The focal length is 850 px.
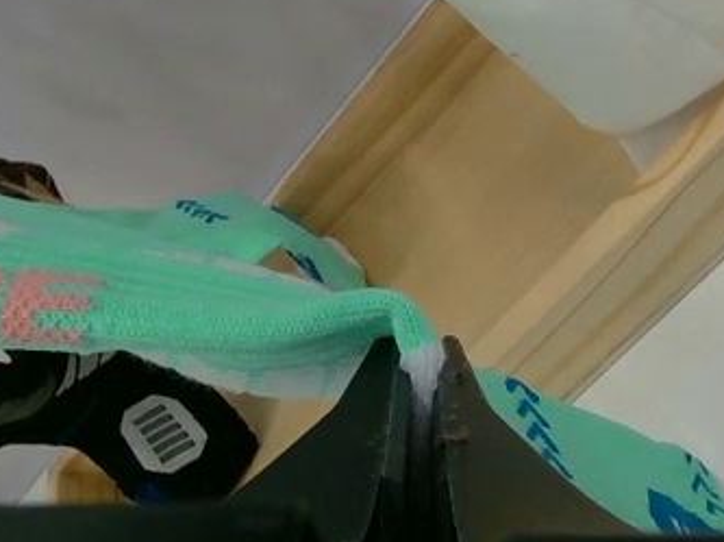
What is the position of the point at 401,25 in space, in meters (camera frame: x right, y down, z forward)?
(0.030, -0.186, 0.639)

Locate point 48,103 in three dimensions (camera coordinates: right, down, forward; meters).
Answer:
(-0.221, -0.119, 0.612)

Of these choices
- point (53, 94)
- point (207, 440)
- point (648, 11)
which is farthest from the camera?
point (53, 94)

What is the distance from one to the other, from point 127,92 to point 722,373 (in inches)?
18.25

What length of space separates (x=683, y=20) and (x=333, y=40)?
0.392 metres

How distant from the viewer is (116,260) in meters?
0.130

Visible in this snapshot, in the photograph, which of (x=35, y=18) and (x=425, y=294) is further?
(x=35, y=18)

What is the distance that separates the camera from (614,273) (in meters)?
0.325

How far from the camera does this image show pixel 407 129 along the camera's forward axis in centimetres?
52.4

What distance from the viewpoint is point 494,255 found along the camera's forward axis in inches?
17.11

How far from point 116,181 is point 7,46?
0.412 feet

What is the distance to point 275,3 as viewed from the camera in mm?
606

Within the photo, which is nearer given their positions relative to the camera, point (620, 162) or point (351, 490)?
point (351, 490)

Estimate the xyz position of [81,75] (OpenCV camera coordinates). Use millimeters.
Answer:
(-197, -138, 605)

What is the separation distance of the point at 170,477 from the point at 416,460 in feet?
1.410

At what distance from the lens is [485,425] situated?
10.2cm

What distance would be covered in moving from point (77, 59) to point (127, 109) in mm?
50

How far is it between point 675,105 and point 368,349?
8.13 inches

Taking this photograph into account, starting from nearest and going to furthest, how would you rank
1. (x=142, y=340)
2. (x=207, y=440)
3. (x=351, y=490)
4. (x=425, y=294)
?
(x=351, y=490), (x=142, y=340), (x=425, y=294), (x=207, y=440)

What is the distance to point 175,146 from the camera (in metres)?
0.655

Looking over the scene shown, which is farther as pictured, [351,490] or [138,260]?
[138,260]

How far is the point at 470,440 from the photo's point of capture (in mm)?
97

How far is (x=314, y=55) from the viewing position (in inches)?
25.09
